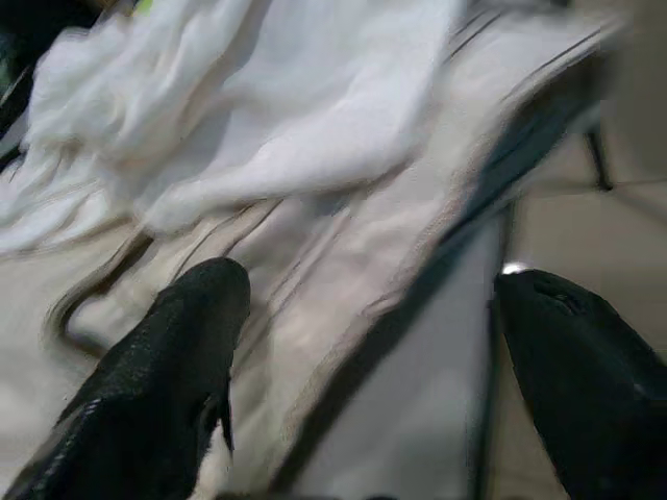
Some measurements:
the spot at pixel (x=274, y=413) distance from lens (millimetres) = 116
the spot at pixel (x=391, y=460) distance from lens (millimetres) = 126
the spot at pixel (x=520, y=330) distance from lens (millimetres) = 90
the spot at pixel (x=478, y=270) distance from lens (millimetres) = 129
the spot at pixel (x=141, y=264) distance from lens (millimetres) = 135
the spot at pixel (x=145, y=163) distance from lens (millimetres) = 146
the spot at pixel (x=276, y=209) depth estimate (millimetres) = 121
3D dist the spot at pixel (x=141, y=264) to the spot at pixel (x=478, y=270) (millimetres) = 106
